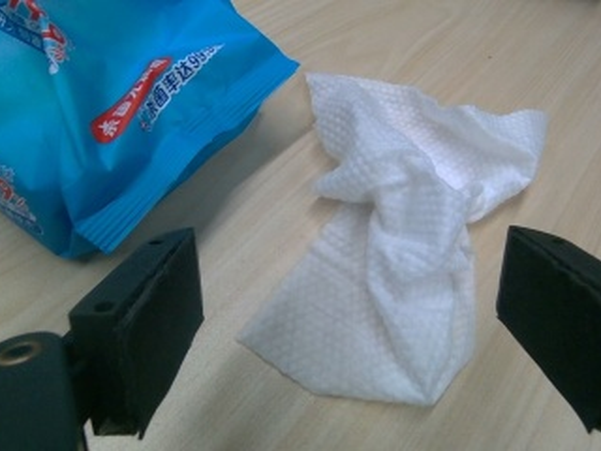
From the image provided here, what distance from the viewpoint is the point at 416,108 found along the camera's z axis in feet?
0.706

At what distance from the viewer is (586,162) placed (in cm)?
21.5

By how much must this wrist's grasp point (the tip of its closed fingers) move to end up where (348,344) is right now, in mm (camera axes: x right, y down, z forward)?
(5, 36, 33)

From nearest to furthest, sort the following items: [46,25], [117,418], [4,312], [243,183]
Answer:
[117,418] < [46,25] < [4,312] < [243,183]

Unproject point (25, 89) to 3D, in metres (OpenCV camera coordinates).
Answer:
(-0.086, -0.043, 0.129)

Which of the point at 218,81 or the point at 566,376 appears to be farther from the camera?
the point at 218,81

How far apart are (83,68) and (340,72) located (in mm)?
141

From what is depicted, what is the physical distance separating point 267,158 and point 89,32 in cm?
8.4

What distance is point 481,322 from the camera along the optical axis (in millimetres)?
160

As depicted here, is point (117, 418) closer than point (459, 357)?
Yes

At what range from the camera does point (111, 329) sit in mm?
64

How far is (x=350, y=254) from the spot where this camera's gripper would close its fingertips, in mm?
56

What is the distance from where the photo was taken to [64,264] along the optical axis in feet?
0.501

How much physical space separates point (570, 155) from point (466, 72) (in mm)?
76

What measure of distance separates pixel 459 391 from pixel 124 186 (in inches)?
5.31

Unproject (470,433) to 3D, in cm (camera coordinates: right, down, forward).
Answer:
(5.8, 7.1, 13.8)

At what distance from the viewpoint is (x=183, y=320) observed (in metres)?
0.089

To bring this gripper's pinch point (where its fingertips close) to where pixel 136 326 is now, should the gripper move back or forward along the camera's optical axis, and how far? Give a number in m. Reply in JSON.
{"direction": "back", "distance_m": 0.046}

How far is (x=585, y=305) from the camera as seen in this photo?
0.070 metres

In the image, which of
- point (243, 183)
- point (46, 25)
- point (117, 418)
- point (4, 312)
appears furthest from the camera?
point (243, 183)

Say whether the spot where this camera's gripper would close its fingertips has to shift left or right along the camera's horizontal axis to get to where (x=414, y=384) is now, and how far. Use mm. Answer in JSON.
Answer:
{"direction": "right", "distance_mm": 26}

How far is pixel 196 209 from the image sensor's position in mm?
172

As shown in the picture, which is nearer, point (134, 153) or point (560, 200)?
point (134, 153)

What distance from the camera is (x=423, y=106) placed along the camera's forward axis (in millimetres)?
209

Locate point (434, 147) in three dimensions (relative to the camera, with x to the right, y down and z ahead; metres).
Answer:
(0.069, -0.040, 0.206)

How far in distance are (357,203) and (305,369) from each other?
0.249 ft

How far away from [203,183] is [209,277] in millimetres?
45
